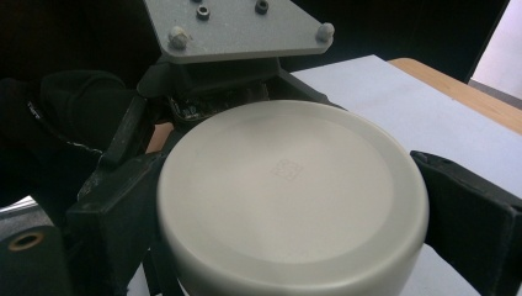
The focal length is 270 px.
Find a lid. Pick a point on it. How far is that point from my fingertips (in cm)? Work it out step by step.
Where the fingertips would meet: at (281, 163), depth ≈ 11.2 cm
Lid: at (292, 200), depth ≈ 7.3 cm
Forward = object depth − fingertip depth = 7.3 − 11.2 = -3.9 cm
Right of the fingertips ≈ 0.0 cm
Down from the fingertips ≈ 0.8 cm
Distance = √(forward² + right² + down²) = √((-3.9)² + 0.0² + 0.8²) = 4.0 cm
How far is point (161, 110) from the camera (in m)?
0.141
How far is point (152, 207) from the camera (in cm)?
8.0
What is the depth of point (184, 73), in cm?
10.4
